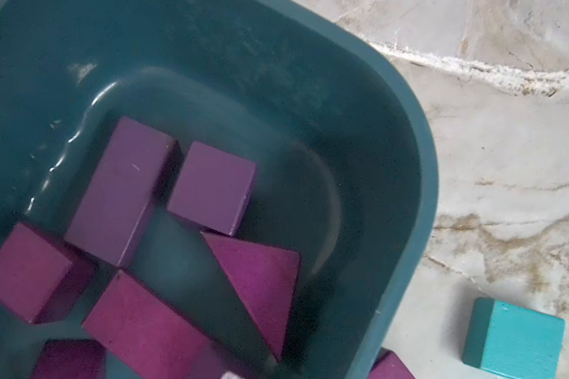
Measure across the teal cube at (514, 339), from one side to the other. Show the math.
Actual size ≈ 2.8 cm
Edge pixels: (504, 377), (524, 308)
Apparent size = √((524 - 504)² + (377 - 308)²) = 72 px
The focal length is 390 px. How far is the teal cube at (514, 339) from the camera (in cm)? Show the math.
Depth = focal length × actual size / apparent size = 390 × 2.8 / 72 = 15.2 cm
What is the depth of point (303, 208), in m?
0.183
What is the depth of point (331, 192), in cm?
18.3
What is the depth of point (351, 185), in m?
0.178
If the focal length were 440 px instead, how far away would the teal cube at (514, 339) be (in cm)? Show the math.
Depth = focal length × actual size / apparent size = 440 × 2.8 / 72 = 17.1 cm
